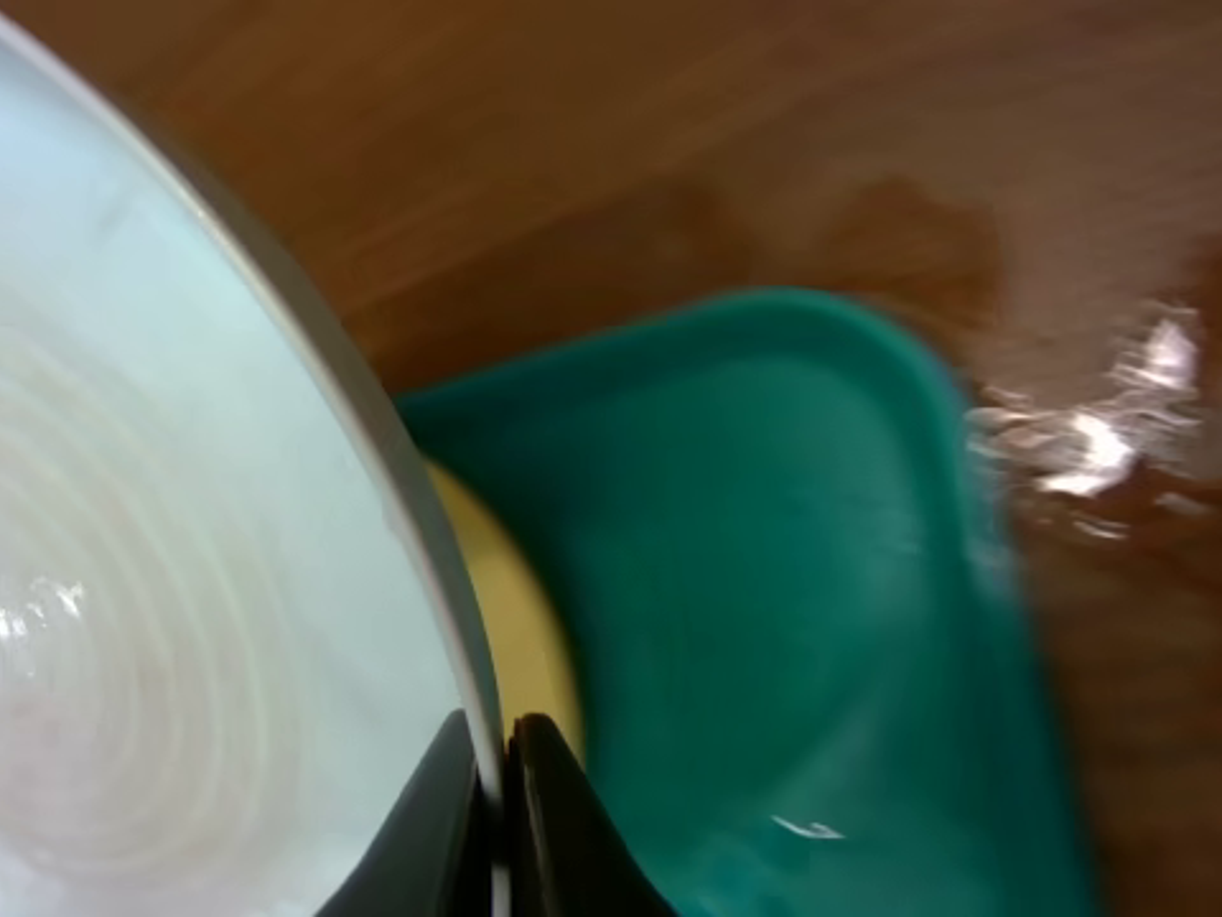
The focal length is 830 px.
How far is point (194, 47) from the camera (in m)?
0.369
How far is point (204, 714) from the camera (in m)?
0.114
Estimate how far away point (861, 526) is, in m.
0.199
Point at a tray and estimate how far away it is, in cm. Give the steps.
Pixel: (726, 475)
Endpoints: (585, 702), (1011, 573)
Span in pixels = sqrt((1011 - 585)^2 + (702 - 573)^2) = 445 px
Real span: about 11.1 cm
Depth = focal length * real span / span in pixels = 830 * 11.1 / 445 = 20.7 cm
